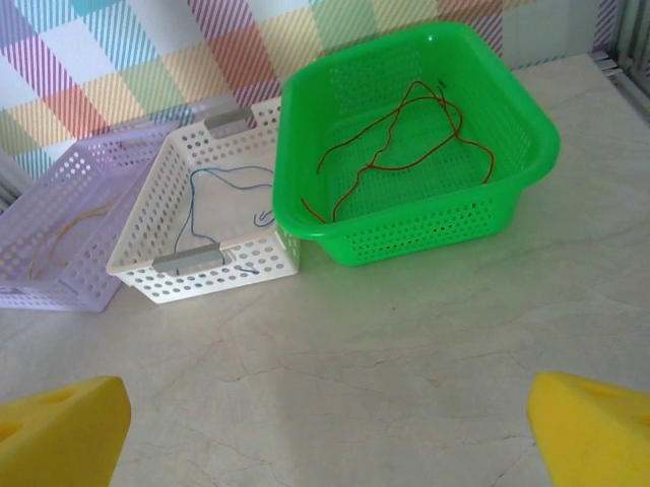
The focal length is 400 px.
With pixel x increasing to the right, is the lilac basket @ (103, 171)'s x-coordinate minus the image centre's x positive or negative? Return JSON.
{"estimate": "negative"}
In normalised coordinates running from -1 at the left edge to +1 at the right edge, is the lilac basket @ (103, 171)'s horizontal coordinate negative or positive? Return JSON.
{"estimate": "negative"}
